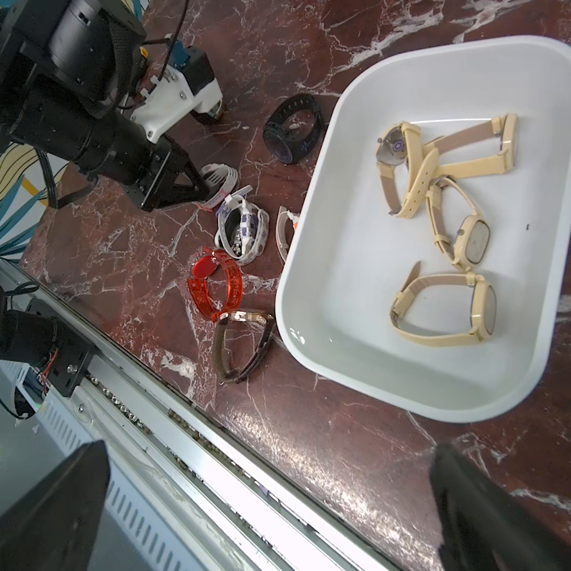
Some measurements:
Tearing strips off a print of this image starting at its bottom, which of the black watch at <288, 147> or the beige watch at <483, 293> is torn away first?
the beige watch
To find the beige watch at <483, 293> in the image after spotting the black watch at <288, 147>, should I look left or right?
right
Loading items starting from the right side of the image, is the black watch at <288, 147> loaded after or before the beige watch at <483, 293>?
after
